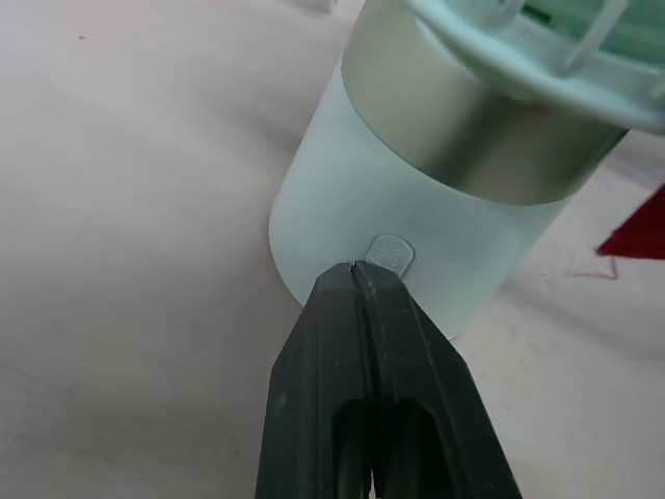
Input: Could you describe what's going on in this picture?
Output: A dark gripper reaches toward a pale, rounded device with a metallic band and a small raised button on its side. The device has a pale green slatted part at the top and rests on a plain light surface. Part of something red shows at the right edge.
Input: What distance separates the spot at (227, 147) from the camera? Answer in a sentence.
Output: The depth is 16.4 cm.
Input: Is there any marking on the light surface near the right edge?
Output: Yes, there's a thin reddish line drawn on it.
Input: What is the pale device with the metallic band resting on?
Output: A plain, light-coloured surface
